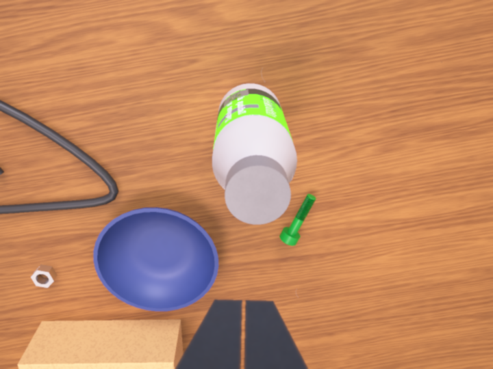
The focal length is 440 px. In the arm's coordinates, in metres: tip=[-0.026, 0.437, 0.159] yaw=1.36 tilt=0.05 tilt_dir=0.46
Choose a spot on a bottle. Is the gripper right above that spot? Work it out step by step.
Bottle: pixel (253, 154)
Spot straight below the gripper: (239, 138)
Offset right in the image ≈ 0.007 m
Offset up in the image ≈ -0.004 m
Image right, in the arm's axes = (cos(yaw), sin(yaw)) = (cos(1.36), sin(1.36)) = (0.209, 0.978)
Image up, in the arm's axes = (-sin(yaw), cos(yaw)) = (-0.978, 0.209)
Move = offset right × image right + offset up × image up = 0.007 × (0.209, 0.978) + (-0.004) × (-0.978, 0.209) = (0.005, 0.006) m
New position = tip + move = (-0.026, 0.437) + (0.005, 0.006) = (-0.021, 0.443) m
Length of the move = √(0.005² + 0.006²) = 0.008 m
Lined up (within 0.02 m)? 0.008 < 0.02, so yes
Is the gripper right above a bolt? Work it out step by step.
Bolt: pixel (297, 222)
Spot straight below the gripper: (239, 138)
Offset right in the image ≈ 0.047 m
Offset up in the image ≈ -0.098 m
Image right, in the arm's axes = (cos(yaw), sin(yaw)) = (cos(1.36), sin(1.36)) = (0.209, 0.978)
Image up, in the arm's axes = (-sin(yaw), cos(yaw)) = (-0.978, 0.209)
Move = offset right × image right + offset up × image up = 0.047 × (0.209, 0.978) + (-0.098) × (-0.978, 0.209) = (0.106, 0.025) m
New position = tip + move = (-0.026, 0.437) + (0.106, 0.025) = (0.080, 0.462) m
Length of the move = √(0.106² + 0.025²) = 0.109 m
Lined up (within 0.02 m)? 0.109 ≥ 0.02, so no
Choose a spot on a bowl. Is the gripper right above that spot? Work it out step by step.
Bowl: pixel (155, 259)
Spot straight below the gripper: (239, 138)
Offset right in the image ≈ -0.066 m
Offset up in the image ≈ -0.139 m
Image right, in the arm's axes = (cos(yaw), sin(yaw)) = (cos(1.36), sin(1.36)) = (0.209, 0.978)
Image up, in the arm's axes = (-sin(yaw), cos(yaw)) = (-0.978, 0.209)
Move = offset right × image right + offset up × image up = -0.066 × (0.209, 0.978) + (-0.139) × (-0.978, 0.209) = (0.122, -0.094) m
New position = tip + move = (-0.026, 0.437) + (0.122, -0.094) = (0.096, 0.343) m
Length of the move = √(0.122² + (-0.094)²) = 0.154 m
Lined up (within 0.02 m)? 0.154 ≥ 0.02, so no
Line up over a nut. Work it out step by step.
Nut: pixel (43, 280)
Spot straight below the gripper: (239, 138)
Offset right in the image ≈ -0.162 m
Offset up in the image ≈ -0.160 m
Image right, in the arm's axes = (cos(yaw), sin(yaw)) = (cos(1.36), sin(1.36)) = (0.209, 0.978)
Image up, in the arm's axes = (-sin(yaw), cos(yaw)) = (-0.978, 0.209)
Move = offset right × image right + offset up × image up = -0.162 × (0.209, 0.978) + (-0.160) × (-0.978, 0.209) = (0.123, -0.192) m
New position = tip + move = (-0.026, 0.437) + (0.123, -0.192) = (0.097, 0.245) m
Length of the move = √(0.123² + (-0.192)²) = 0.228 m
Lined up before the move (within 0.02 m)? 0.228 ≥ 0.02, so no
